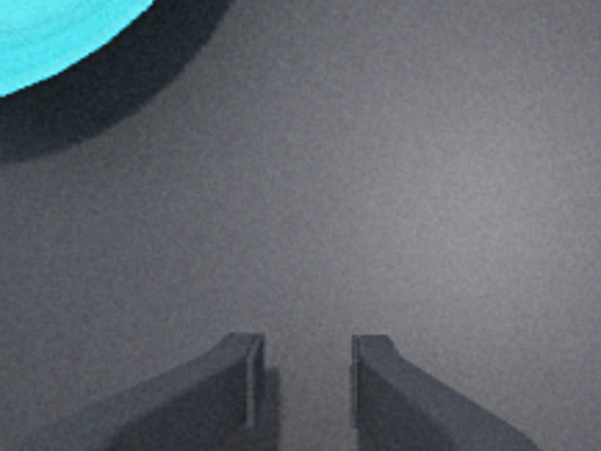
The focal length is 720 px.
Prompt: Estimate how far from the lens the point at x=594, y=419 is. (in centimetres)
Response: 17.7 cm

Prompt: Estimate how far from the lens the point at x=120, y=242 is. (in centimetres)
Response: 21.5 cm

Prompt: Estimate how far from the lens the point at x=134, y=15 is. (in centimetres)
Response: 19.2 cm

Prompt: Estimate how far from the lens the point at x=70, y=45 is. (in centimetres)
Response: 21.2 cm

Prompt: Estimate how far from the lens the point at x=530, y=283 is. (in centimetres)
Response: 18.7 cm

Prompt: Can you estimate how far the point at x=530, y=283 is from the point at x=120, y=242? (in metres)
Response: 0.116 m

